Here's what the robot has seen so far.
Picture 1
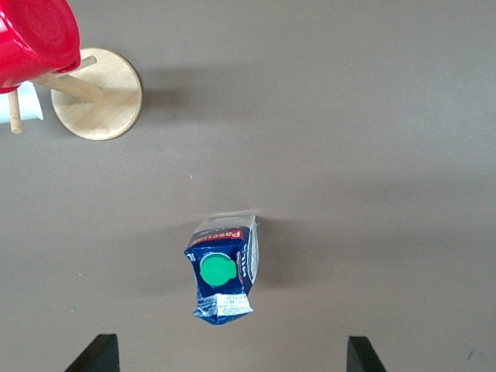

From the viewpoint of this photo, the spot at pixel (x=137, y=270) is 58.7 centimetres away.
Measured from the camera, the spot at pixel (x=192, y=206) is 57.7 centimetres away.
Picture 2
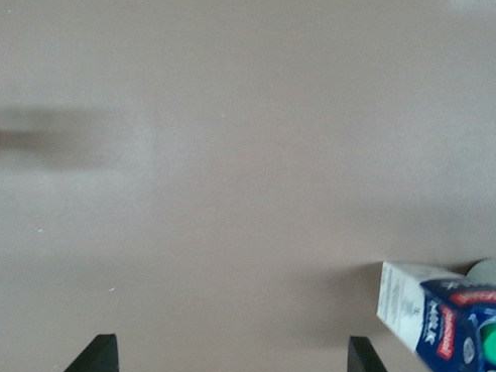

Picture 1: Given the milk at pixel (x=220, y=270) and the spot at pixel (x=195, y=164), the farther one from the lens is the spot at pixel (x=195, y=164).
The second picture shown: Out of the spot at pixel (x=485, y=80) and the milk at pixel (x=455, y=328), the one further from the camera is the spot at pixel (x=485, y=80).
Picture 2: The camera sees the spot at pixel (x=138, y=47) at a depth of 49.1 centimetres.
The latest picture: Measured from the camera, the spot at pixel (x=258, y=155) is 48.8 centimetres away.
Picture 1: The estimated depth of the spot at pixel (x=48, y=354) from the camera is 60.2 centimetres.
